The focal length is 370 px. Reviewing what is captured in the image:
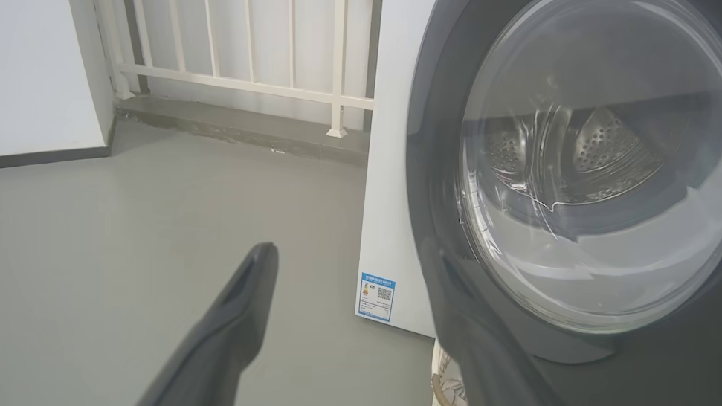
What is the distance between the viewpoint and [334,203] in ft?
3.87

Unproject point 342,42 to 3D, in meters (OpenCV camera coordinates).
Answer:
(-0.063, -0.537, 1.207)

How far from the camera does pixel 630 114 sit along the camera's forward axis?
46.0cm

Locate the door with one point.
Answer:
[627,372]

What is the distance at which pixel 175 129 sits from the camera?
157.3 centimetres

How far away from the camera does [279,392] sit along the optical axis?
61.4 centimetres

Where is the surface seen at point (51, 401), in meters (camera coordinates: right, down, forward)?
(-0.483, 0.312, 0.562)

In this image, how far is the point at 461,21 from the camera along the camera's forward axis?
16.46 inches

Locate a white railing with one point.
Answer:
(246, 85)

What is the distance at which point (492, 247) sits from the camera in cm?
58.4

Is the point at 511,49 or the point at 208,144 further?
the point at 208,144

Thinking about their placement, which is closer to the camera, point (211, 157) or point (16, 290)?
point (16, 290)

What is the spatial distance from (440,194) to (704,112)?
33.0cm

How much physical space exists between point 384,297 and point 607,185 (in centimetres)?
40.5

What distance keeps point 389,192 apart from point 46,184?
3.979ft

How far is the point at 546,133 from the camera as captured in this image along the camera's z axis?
19.88 inches

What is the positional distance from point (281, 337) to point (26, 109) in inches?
47.57

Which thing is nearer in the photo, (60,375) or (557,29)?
(557,29)

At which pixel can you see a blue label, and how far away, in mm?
[375,295], 697 mm

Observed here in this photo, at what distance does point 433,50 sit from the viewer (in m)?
0.44
